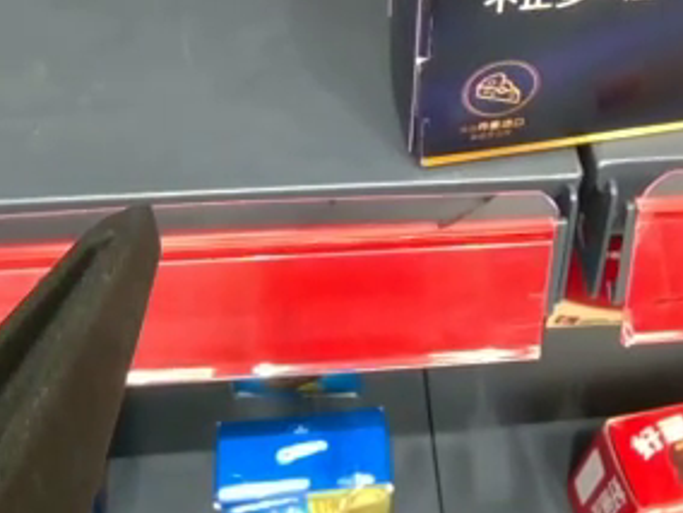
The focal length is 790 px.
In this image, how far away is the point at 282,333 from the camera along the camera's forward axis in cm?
19.7

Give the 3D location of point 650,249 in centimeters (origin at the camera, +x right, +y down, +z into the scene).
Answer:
(7.7, -0.2, 18.8)

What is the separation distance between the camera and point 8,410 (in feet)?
0.288

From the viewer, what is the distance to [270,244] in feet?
0.603

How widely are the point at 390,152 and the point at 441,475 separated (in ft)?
1.336

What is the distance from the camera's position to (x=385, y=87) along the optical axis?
203mm

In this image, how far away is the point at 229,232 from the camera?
185 mm

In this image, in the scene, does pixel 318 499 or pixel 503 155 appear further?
pixel 318 499

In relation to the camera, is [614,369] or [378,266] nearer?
[378,266]

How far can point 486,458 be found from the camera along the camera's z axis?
55.4 cm

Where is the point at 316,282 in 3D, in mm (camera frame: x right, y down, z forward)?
(-5, 6, 189)

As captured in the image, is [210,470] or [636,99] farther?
[210,470]

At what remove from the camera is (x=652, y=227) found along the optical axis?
18.5 centimetres

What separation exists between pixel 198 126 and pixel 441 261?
6.9 cm

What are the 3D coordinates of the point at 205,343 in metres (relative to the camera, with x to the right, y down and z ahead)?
(-0.033, 0.021, 0.197)

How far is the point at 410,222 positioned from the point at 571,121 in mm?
45

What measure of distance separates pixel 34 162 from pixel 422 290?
97mm

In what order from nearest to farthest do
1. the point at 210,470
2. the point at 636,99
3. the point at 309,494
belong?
the point at 636,99 < the point at 309,494 < the point at 210,470

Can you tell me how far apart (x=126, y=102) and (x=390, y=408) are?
41.4 centimetres

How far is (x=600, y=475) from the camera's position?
472 mm

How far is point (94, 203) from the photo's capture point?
18.6 centimetres

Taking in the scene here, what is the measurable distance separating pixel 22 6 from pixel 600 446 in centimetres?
39.1

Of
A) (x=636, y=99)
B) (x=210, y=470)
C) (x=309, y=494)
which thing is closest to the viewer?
(x=636, y=99)
